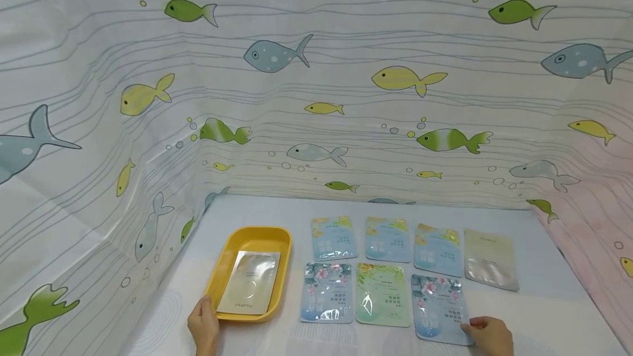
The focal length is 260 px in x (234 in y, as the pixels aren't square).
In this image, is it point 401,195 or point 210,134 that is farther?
point 401,195

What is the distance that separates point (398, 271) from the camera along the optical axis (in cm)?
62.4

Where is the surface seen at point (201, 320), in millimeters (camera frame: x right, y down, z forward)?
(-217, 301, 494)

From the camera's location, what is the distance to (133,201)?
0.47 m

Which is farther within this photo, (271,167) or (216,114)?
(271,167)

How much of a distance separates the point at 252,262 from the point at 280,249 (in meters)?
0.08

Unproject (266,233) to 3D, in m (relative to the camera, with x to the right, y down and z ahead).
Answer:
(-0.125, 0.157, 0.655)

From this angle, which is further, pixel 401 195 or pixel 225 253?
pixel 401 195

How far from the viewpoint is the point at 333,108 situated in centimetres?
60.7

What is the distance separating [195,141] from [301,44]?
0.35 metres

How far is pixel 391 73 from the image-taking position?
21.01 inches

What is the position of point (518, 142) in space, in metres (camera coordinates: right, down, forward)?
(0.485, -0.095, 0.604)

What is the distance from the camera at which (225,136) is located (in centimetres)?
66.3

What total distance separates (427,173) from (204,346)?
26.09 inches

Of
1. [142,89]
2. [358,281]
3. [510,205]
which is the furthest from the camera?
[510,205]

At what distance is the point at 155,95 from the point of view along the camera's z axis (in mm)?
537

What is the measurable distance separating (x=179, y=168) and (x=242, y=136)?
0.546 feet

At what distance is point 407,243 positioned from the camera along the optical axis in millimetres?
684

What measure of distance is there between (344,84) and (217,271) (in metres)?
0.55

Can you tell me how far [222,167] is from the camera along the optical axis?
75.7 cm

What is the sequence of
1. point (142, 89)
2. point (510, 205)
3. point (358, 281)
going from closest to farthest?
point (142, 89) < point (358, 281) < point (510, 205)

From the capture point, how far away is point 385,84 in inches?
21.75

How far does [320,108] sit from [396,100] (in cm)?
17.3
